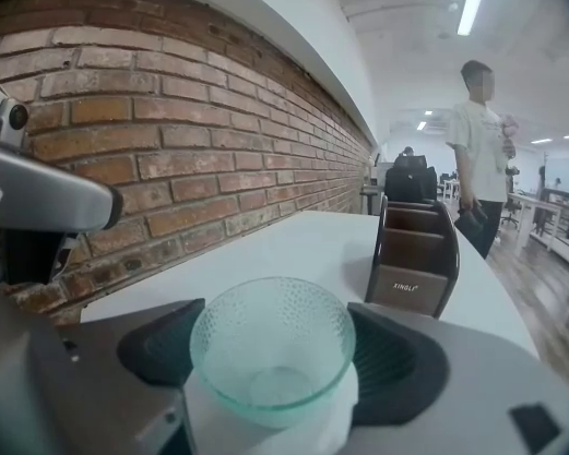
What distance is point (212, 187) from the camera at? 14.6 inches.
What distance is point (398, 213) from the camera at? 8.7 inches.
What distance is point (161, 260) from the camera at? 11.3 inches.
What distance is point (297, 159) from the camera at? 26.0 inches.
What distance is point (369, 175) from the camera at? 81.0 inches.
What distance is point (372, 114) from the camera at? 69.9 inches.
